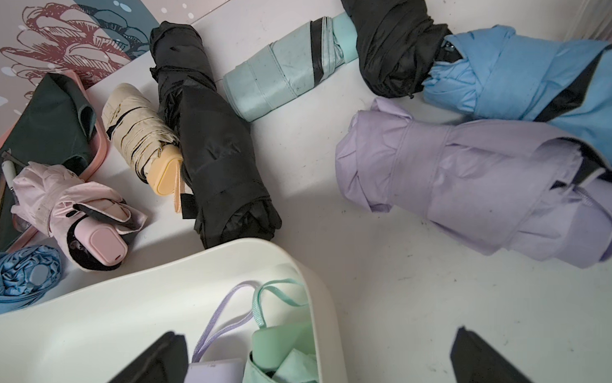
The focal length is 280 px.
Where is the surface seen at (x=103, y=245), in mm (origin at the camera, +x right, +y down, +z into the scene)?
(-208, 51, 295)

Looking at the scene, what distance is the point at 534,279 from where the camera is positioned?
0.185 metres

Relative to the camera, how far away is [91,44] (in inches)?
19.72

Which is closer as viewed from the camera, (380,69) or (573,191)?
(573,191)

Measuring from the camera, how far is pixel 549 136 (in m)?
0.149

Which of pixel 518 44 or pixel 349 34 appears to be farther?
pixel 349 34

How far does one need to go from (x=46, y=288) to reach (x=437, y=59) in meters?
0.479

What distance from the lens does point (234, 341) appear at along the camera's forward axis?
0.245 m

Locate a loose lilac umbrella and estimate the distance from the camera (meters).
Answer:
[477,189], 0.170 meters

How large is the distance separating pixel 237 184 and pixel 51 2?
0.478m

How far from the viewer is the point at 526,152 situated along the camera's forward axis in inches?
5.96

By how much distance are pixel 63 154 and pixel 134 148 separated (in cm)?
21.7

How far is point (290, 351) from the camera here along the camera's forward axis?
18.3 cm

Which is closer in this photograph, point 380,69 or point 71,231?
point 380,69

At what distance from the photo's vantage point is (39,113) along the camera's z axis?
0.492 meters

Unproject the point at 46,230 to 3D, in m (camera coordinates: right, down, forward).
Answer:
(-0.288, 0.040, 0.322)

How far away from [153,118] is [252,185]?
179mm

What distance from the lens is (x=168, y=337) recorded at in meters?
0.093
